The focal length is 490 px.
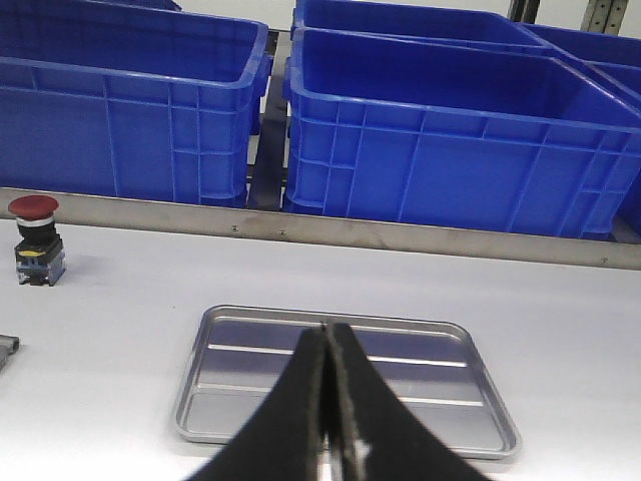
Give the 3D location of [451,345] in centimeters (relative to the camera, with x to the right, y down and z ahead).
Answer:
(11.9, 10.3, 44.0)

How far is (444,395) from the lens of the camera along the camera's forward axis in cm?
38.3

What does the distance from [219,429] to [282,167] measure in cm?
42.0

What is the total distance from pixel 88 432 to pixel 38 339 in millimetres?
113

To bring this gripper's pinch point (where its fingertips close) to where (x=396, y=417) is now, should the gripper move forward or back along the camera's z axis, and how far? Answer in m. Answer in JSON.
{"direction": "back", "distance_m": 0.041}

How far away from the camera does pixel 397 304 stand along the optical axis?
1.631 feet

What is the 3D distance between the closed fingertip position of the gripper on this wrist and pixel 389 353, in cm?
31.9

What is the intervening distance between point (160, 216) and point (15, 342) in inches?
9.15

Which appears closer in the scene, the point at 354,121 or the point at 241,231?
the point at 354,121

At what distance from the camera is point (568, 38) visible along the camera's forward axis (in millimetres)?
1104

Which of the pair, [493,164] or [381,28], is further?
[381,28]

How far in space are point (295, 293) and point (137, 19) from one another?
52.2cm

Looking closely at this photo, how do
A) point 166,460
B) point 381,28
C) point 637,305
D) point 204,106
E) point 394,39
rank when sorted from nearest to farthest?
point 166,460 < point 204,106 < point 637,305 < point 394,39 < point 381,28

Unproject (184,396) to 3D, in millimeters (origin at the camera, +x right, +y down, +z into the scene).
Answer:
(-94, 118, 351)

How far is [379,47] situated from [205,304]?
52.5cm

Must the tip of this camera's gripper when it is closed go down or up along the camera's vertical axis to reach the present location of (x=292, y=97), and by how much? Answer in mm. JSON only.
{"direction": "up", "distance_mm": 173}

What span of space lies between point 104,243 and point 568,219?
0.54m

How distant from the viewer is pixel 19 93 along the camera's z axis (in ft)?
1.67

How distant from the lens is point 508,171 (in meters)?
0.57

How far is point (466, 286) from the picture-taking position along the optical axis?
54.5 centimetres

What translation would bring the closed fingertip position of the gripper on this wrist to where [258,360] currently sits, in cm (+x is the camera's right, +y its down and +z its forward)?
(-5.0, 7.3, 28.0)

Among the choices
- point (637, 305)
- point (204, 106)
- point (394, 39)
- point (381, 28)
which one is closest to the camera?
point (204, 106)

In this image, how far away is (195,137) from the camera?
53.7 cm

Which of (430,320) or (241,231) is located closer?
(430,320)

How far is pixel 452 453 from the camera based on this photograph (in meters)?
0.07

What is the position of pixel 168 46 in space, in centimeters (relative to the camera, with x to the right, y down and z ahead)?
(-23.1, -28.4, 77.3)

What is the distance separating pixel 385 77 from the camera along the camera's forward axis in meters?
0.81
